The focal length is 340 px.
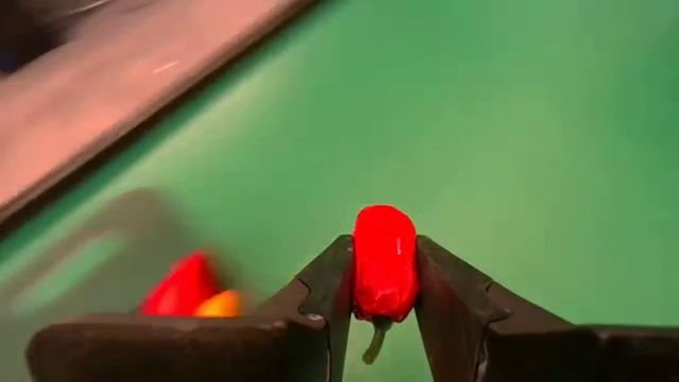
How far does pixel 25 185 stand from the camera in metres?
0.318

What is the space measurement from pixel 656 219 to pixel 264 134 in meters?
0.303

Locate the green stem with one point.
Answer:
(373, 342)

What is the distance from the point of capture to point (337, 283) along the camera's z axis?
0.074 meters

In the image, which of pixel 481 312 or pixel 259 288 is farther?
pixel 259 288

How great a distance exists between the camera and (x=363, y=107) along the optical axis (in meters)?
0.315

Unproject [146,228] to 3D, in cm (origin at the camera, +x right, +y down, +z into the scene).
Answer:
(-16.0, 2.7, 27.8)

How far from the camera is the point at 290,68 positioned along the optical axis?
360mm

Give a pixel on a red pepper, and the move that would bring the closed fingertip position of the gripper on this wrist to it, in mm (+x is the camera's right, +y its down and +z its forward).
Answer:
[384,260], offset (1, -1, -16)

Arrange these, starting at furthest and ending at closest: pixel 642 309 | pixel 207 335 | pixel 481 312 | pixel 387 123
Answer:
1. pixel 387 123
2. pixel 642 309
3. pixel 481 312
4. pixel 207 335

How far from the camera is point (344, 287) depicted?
78 mm

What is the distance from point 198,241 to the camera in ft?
0.871

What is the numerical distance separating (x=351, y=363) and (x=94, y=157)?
0.299 meters

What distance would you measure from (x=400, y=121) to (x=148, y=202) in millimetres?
229

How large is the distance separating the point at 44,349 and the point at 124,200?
31.0 cm

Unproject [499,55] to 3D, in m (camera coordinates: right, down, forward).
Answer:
(0.149, -0.133, 0.325)

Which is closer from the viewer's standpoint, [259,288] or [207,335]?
[207,335]

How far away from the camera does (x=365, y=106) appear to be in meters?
0.315

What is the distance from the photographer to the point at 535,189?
249mm
